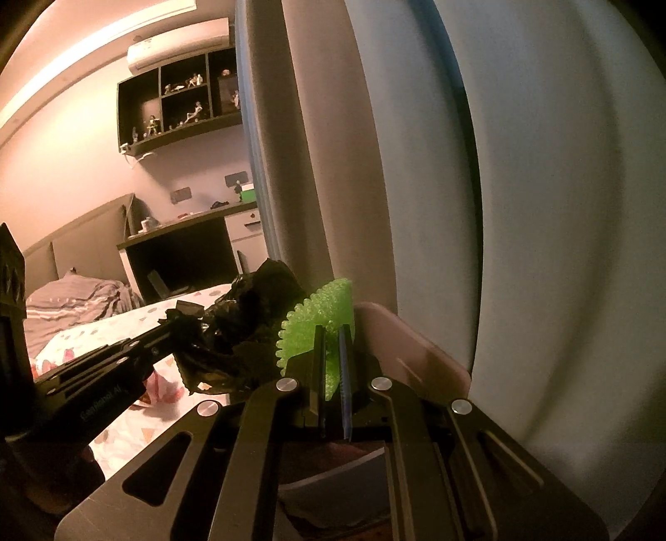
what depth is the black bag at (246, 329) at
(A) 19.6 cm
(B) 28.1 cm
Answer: (A) 19.6 cm
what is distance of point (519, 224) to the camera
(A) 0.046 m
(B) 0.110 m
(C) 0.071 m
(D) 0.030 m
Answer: (B) 0.110 m
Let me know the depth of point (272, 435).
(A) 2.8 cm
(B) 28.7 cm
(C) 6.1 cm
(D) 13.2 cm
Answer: (C) 6.1 cm
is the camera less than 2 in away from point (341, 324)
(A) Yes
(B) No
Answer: (B) No
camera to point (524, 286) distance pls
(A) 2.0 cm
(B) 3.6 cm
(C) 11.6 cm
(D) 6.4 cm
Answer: (C) 11.6 cm
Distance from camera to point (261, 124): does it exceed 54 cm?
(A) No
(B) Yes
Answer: (A) No
